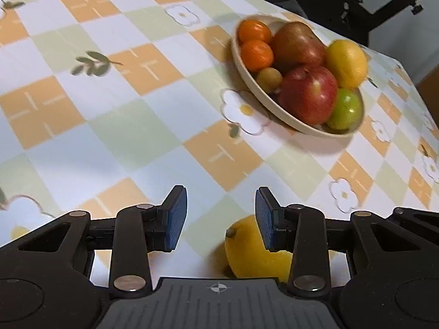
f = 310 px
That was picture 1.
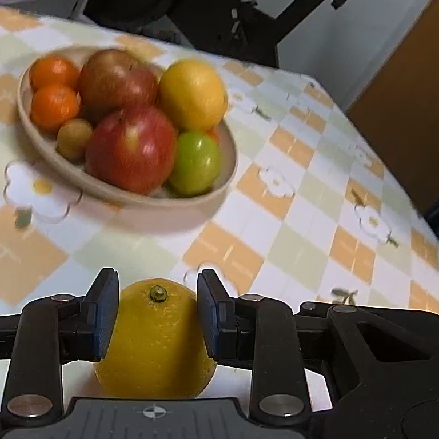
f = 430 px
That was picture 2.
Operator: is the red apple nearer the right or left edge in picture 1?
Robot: right
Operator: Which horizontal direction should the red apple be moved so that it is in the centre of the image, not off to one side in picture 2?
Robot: right
